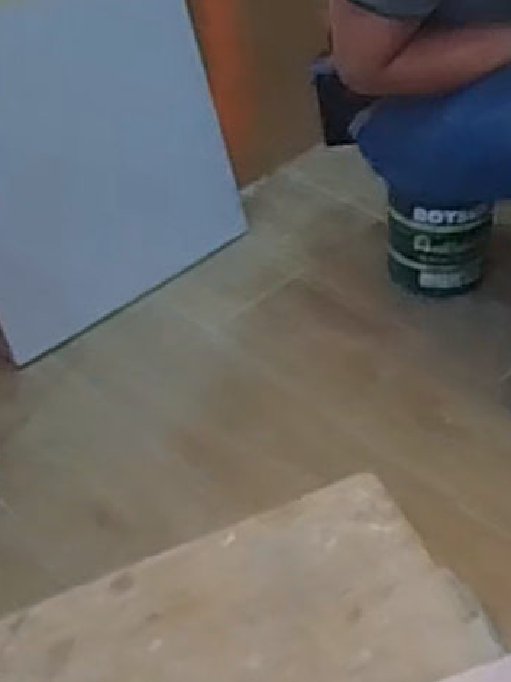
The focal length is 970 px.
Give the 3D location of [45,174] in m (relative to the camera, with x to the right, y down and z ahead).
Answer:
(-0.305, -0.243, 1.415)

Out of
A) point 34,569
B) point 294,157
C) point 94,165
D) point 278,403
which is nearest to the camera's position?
point 34,569

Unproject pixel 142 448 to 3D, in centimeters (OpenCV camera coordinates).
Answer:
(-14.7, 13.9, 128.4)

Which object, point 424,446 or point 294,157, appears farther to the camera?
point 294,157

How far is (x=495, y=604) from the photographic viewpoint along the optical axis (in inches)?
43.91

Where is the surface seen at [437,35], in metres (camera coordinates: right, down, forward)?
(0.205, -0.344, 1.066)

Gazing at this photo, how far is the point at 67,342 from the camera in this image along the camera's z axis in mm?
1542

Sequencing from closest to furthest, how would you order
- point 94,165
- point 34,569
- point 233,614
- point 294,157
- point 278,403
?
point 233,614
point 34,569
point 278,403
point 94,165
point 294,157

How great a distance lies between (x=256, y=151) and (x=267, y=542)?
41.44 inches

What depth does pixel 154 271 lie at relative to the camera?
1629 mm

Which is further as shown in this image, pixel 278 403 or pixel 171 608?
pixel 278 403

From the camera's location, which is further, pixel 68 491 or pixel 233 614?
pixel 68 491

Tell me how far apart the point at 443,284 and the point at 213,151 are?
1.471 feet

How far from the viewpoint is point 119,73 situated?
1.461 meters

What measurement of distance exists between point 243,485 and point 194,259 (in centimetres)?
53.7

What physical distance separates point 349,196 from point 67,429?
0.808 meters

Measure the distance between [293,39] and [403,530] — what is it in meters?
1.156

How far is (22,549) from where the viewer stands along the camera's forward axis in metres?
1.208

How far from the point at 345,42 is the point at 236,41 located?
24.01 inches

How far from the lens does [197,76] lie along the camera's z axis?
1543 millimetres

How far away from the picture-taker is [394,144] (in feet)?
4.213

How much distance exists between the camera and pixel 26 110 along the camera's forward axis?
134.6cm

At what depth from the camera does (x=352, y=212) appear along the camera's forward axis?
1.841 meters
